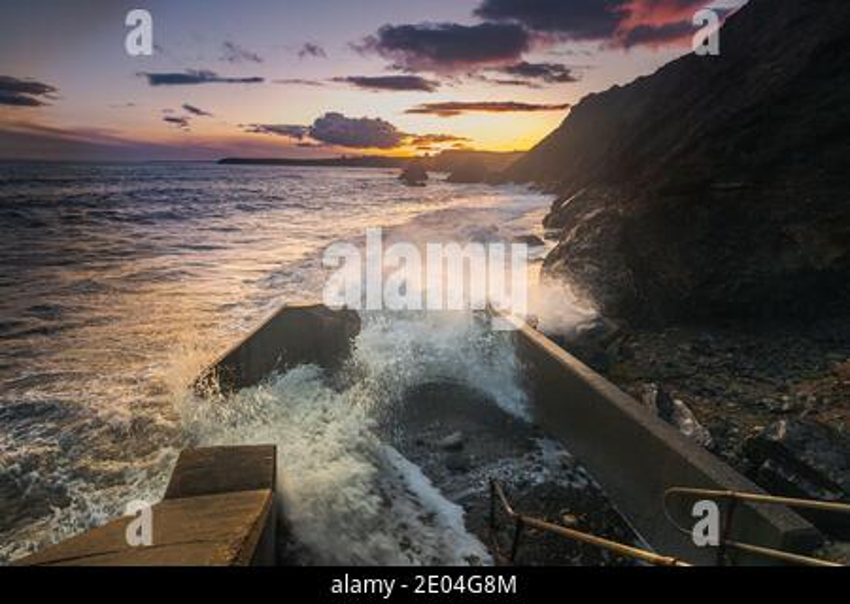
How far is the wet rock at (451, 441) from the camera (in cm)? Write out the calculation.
Edges: (438, 446), (465, 436)
Real span ≈ 35.0 cm
Span in the image = √((465 - 438)² + (446 - 436)²) = 29 px
Focal length ≈ 560 px
Distance from the camera = focal length × real span / span in the image = 560 × 35.0 / 29 = 675.9 cm
